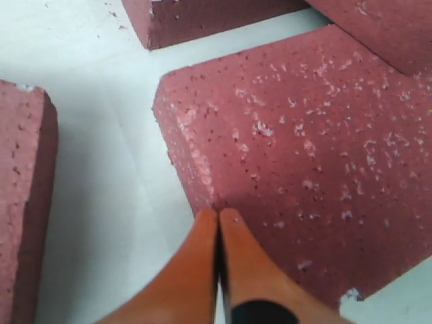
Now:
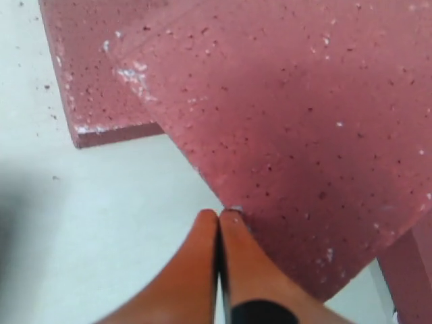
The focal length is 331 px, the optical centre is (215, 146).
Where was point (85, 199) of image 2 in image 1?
hidden
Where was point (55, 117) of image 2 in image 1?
[114, 14]
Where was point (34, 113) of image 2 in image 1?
[90, 12]
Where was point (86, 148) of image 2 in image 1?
[157, 50]
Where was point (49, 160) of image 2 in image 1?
[118, 65]
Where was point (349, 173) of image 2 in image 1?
out of view
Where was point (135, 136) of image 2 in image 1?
[213, 25]
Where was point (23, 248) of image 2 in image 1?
[107, 168]
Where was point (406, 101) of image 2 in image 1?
out of view
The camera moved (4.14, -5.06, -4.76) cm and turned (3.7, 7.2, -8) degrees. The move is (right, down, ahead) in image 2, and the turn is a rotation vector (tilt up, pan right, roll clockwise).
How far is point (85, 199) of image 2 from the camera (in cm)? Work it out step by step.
Same point in image 1: hidden, so can't triangulate
Depth ≈ 22.9 cm
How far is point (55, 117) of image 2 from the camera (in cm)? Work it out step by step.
Same point in image 1: (114, 14)
Lens distortion: small
With the camera's turn undone = (114, 14) rotated by (-3.7, -7.2, 8) degrees = (89, 17)
Disparity in y = 17 − 117 = -100 px
Pixels from centre = 17 − 146 = -129 px
Depth = (focal length × move down − pixels from centre × move ahead) ÷ disparity = (331 × (-5.06) − (-129) × (-4.76)) ÷ (-100) = (-1674.86 − 614.04) ÷ (-100) = -2288.9 ÷ (-100) = 22.9 cm
